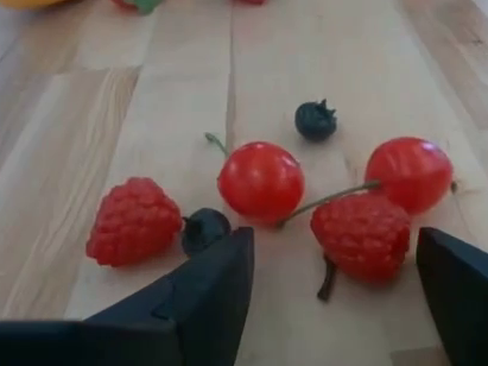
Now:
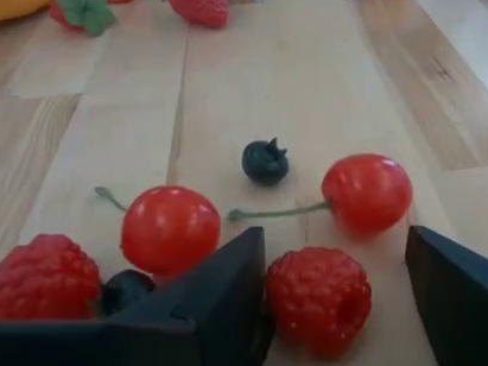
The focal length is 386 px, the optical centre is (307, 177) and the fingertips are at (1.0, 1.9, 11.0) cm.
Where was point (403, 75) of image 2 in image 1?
[438, 44]
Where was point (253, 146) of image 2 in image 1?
[305, 107]
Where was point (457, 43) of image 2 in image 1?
out of view
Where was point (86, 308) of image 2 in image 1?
[172, 237]
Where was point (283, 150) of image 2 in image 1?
[332, 110]
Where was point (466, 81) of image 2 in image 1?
out of view
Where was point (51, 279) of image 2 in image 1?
[149, 211]
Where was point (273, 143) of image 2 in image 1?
[323, 104]
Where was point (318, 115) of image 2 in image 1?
[360, 81]
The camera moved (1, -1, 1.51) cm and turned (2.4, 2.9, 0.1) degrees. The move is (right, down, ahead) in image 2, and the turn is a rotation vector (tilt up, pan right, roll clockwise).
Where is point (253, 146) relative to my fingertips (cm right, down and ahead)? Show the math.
In image 1: (305, 107)
Lens distortion: small
Without the rotation = (305, 107) rotated by (-2.4, -2.9, -0.1) degrees = (285, 124)
Parallax in x = 285 - 253 = 32 px
Pixels from centre = 285 - 307 = -22 px
Depth = (focal length * move right - pixels from centre * move ahead) / parallax = (386 * 1 - (-22) * 1.51) / 32 = (386 - (-33.22)) / 32 = 419.22 / 32 = 13.1 cm
Right of the camera = (x - centre x) * depth / focal length = (253 - 307) * 13.1 / 386 = -1.8 cm
Down from the camera = (y - centre y) * depth / focal length = (146 - 177) * 13.1 / 386 = -1.1 cm
From the fingertips = (right, down, depth) - fingertips = (-1.8, -1.1, 13.1) - (1.0, 1.9, 11.0) = (-2.8, -3.0, 2.1) cm
Would closing now pinch that exact spot? no
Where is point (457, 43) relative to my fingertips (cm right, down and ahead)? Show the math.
In image 1: out of view, so can't triangulate
Estimated depth ≈ 19.3 cm
Right of the camera = (x - centre x) * depth / focal length = (457 - 307) * 19.3 / 386 = 7.5 cm
Down from the camera = (y - centre y) * depth / focal length = (43 - 177) * 19.3 / 386 = -6.7 cm
From the fingertips = (right, down, depth) - fingertips = (7.5, -6.7, 19.3) - (1.0, 1.9, 11.0) = (6.5, -8.6, 8.3) cm
Would closing now pinch that exact spot? no
